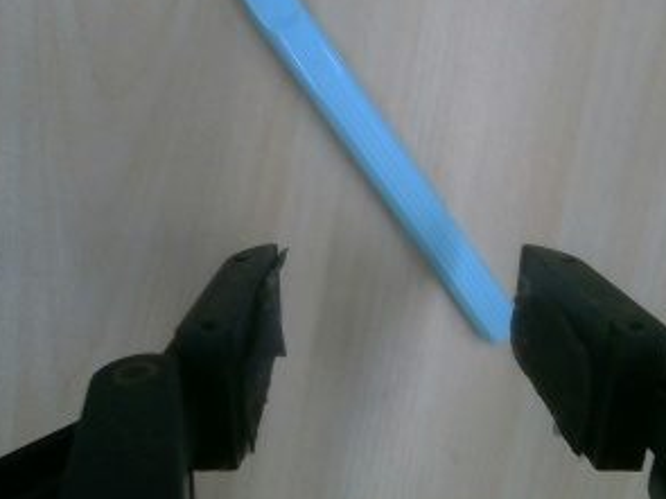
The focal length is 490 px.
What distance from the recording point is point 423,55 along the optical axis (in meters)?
0.13

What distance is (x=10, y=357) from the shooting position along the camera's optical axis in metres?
0.13

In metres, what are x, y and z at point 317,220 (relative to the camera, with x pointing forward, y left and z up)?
(0.135, 0.004, 0.008)

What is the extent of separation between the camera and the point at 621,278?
0.480ft

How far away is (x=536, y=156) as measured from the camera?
0.14 metres

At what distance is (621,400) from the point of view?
0.220ft

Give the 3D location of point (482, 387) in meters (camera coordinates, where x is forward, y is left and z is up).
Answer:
(0.146, -0.045, -0.042)

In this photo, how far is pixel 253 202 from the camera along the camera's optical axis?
0.434ft

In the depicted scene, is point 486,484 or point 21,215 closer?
point 21,215

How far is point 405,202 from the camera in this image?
0.13 m

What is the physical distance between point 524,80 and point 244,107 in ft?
0.26

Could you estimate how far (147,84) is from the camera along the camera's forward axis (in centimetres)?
12.5

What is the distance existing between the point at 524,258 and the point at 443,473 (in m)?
0.09

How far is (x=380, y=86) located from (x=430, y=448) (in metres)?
0.11

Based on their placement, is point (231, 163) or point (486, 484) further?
point (486, 484)

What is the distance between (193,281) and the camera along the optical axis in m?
0.13

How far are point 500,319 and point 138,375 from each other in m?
0.10

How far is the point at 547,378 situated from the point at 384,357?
0.06m

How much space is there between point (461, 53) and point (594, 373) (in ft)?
0.31

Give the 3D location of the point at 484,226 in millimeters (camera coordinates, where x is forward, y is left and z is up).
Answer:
(140, -44, 7)
